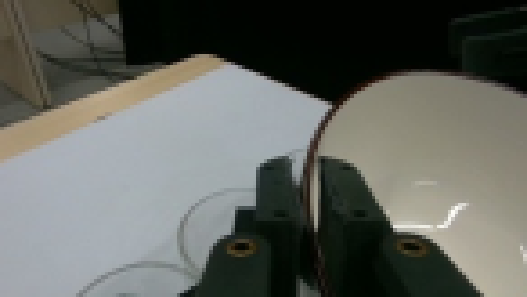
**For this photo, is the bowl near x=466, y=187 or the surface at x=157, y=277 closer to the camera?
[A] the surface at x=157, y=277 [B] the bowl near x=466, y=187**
B

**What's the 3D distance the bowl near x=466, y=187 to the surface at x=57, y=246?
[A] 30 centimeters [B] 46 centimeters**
A

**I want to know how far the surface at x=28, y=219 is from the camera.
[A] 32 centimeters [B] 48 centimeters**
A

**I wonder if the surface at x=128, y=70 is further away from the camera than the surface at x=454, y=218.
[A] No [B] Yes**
B

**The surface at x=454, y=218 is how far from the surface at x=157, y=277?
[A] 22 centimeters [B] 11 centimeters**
A

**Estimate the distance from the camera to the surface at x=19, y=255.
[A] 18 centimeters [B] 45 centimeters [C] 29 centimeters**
C

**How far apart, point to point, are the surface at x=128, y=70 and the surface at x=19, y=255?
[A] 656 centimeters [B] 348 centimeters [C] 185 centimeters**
C

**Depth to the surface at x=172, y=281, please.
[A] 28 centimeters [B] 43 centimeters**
A

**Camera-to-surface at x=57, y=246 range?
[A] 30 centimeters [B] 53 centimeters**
A

